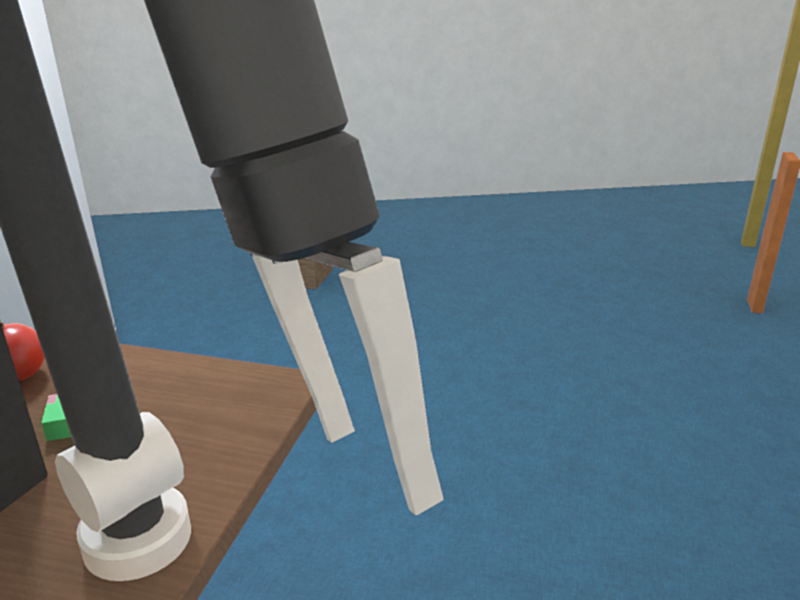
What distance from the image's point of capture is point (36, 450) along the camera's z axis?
2.542 ft

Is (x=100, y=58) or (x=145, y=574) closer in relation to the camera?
(x=145, y=574)

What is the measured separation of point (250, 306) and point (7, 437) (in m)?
1.955

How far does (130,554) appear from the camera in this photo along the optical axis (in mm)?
651

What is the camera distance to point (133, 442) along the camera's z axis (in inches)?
25.13

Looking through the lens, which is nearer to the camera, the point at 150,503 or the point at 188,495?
the point at 150,503

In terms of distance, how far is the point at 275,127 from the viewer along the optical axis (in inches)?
11.17

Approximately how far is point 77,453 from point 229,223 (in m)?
0.401

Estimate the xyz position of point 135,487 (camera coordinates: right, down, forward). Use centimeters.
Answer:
(-23.9, 17.0, 63.6)

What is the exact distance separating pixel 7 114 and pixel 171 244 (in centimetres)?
282.7

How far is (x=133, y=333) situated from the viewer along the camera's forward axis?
250.7cm

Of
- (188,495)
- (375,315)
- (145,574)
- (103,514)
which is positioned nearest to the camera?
(375,315)

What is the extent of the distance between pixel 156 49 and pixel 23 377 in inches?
107.47

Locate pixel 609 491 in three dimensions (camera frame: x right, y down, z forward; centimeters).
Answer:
(52.7, 48.1, 176.8)

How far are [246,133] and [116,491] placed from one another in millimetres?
455

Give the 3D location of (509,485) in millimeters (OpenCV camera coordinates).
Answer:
(279, 473, 1791)

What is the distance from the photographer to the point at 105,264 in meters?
3.047

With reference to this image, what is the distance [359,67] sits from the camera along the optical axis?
3436mm

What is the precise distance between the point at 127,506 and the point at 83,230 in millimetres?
251

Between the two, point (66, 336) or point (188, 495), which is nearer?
point (66, 336)

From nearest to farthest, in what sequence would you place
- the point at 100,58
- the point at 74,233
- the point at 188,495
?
the point at 74,233
the point at 188,495
the point at 100,58

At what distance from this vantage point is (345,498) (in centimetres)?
175.6

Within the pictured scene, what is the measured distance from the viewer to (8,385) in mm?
727
